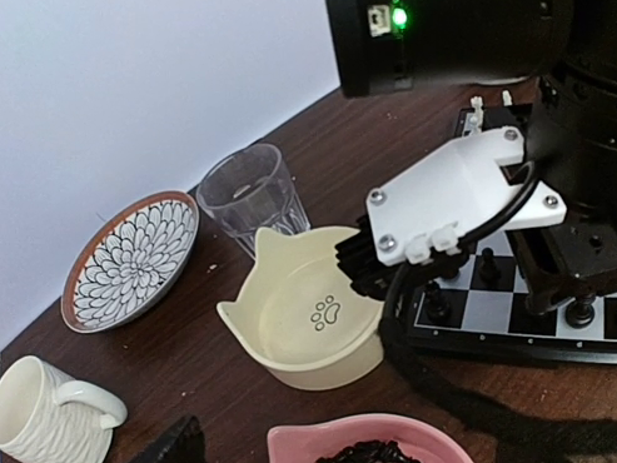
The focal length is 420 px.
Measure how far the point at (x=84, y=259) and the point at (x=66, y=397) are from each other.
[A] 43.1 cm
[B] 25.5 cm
B
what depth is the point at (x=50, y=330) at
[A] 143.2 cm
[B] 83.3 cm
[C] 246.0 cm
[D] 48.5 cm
D
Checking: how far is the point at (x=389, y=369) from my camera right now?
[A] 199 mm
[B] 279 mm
B
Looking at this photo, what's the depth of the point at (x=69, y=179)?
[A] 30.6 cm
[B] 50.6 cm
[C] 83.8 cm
B
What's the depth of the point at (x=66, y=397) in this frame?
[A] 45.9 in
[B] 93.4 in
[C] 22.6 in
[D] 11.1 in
D
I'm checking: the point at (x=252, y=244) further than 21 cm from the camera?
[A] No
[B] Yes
B
